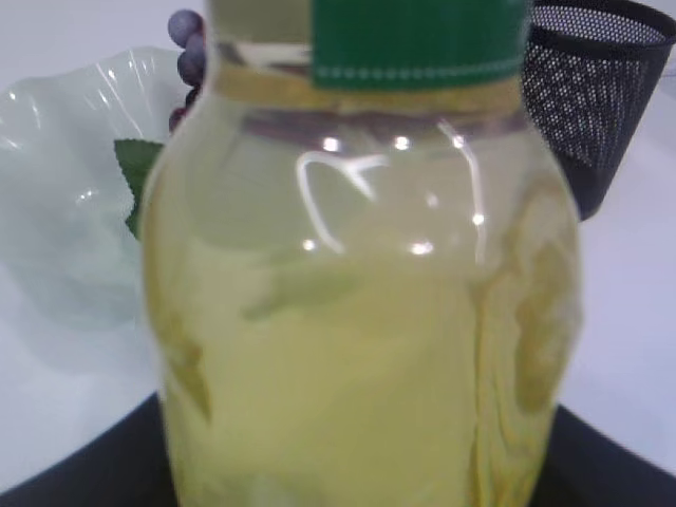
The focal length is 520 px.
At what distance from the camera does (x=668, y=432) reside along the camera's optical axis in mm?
193

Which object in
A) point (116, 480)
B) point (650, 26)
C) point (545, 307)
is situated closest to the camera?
point (116, 480)

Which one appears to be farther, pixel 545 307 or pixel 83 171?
pixel 83 171

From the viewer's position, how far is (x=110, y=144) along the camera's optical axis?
0.29 metres

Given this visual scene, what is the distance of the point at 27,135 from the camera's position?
0.824 feet

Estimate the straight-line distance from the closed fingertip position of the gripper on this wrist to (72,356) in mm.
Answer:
136

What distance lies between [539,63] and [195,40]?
16.2 centimetres

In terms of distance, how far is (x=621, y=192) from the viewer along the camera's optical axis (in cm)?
31.2

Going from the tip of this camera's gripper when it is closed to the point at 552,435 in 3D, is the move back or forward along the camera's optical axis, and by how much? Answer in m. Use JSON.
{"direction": "back", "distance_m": 0.041}

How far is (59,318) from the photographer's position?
0.22m

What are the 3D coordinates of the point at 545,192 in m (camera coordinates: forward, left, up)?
(0.297, -0.118, 0.025)

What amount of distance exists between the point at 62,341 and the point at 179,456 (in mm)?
161

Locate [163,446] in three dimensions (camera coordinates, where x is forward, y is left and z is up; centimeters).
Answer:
(7.6, 2.5, -3.0)

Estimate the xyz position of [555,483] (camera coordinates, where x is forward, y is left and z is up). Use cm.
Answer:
(6.6, -2.7, -3.1)

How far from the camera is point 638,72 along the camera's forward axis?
23.9 cm

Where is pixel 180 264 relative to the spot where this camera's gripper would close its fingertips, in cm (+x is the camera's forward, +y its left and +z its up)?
(11.8, 7.5, 1.9)

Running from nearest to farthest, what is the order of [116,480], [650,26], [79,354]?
1. [116,480]
2. [79,354]
3. [650,26]

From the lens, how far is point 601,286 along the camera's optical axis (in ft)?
0.82

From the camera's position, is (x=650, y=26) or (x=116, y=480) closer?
(x=116, y=480)

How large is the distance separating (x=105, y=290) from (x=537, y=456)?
204 millimetres

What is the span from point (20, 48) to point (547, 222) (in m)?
0.43

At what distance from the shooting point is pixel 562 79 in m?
0.25

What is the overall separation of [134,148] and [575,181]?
0.23m

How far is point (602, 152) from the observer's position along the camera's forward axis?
0.894 ft

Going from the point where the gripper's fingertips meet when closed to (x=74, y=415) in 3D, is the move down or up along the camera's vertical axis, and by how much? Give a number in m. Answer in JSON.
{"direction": "down", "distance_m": 0.031}

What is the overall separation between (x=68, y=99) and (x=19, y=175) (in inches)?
2.23

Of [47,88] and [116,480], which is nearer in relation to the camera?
[116,480]
